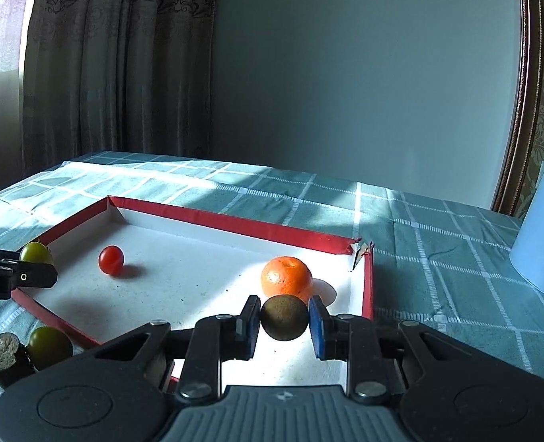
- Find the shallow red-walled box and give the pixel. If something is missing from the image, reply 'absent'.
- (223, 217)
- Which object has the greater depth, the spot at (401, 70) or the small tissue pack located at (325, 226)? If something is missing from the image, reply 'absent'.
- absent
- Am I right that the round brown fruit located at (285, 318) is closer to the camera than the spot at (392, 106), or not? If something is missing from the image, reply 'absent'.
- Yes.
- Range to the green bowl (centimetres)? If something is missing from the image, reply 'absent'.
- absent
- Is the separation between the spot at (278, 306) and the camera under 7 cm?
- No.
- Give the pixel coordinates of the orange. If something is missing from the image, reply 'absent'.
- (286, 279)
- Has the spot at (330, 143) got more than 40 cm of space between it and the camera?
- Yes.
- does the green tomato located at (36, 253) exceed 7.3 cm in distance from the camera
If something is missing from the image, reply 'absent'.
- Yes.
